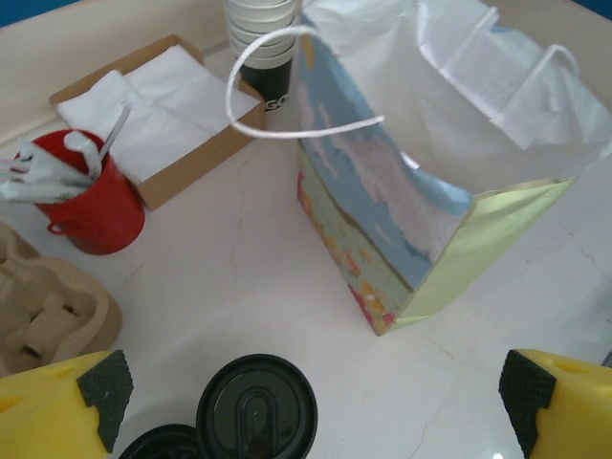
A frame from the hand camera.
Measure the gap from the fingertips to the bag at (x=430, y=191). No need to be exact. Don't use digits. fourteen centimetres
